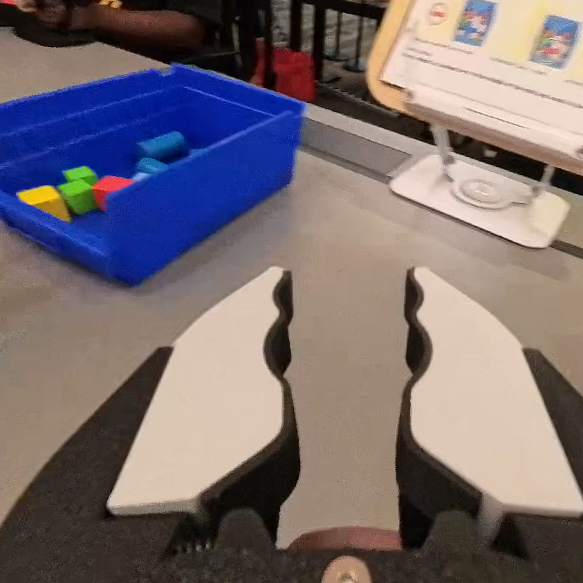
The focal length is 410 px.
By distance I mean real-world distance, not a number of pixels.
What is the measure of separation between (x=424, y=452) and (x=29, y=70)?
3.532 ft

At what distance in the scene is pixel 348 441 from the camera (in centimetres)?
28.5

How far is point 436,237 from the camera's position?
47.6cm

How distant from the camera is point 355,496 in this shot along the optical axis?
25.7 centimetres

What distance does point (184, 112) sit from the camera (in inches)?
24.17

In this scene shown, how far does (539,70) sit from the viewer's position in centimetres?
38.4

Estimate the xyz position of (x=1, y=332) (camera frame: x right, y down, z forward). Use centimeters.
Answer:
(-22.7, 3.5, 36.5)

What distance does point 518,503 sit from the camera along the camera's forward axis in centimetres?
5.6

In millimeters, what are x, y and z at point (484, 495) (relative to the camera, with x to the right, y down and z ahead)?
(30, 32, 58)

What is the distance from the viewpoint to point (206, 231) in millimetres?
456

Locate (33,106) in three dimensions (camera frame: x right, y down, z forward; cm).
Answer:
(-25.7, -18.7, 46.8)

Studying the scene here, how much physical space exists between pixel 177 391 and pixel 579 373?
37.1 cm

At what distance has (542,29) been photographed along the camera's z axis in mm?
381

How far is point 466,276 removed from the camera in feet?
1.38

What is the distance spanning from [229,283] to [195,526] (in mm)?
353

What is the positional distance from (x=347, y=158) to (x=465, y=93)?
0.23 meters
